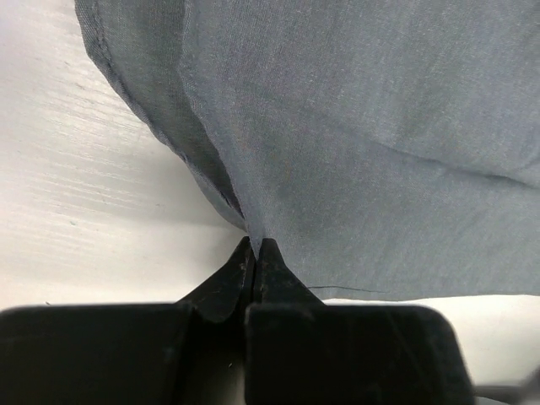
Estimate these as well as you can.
So how far away from us is the spot at pixel (x=191, y=39) in this picture, in cm? Number only.
Answer: 11.1
camera to the cloth at (x=354, y=152) distance pls
(Unit: cm) Number only.
Answer: 14.0
What's the camera's distance to the spot at pixel (x=372, y=201), in cm? Number only.
Answer: 15.4
